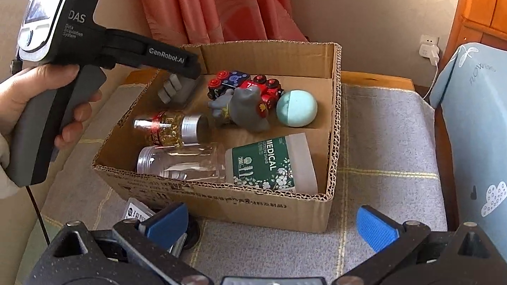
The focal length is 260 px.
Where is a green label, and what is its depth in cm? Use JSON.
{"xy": [261, 165], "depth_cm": 24.5}
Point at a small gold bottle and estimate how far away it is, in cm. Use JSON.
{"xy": [167, 128], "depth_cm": 28.8}
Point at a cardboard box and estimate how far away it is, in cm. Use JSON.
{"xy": [306, 66], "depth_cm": 38.2}
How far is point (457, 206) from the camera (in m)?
0.662
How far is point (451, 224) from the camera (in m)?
0.677
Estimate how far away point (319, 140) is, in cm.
30.5
